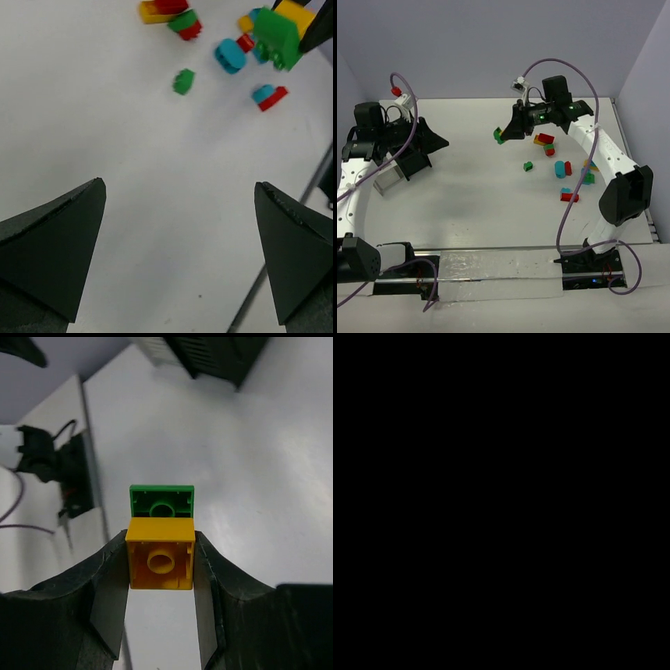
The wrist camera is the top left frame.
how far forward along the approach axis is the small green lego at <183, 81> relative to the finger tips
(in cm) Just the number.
32.3

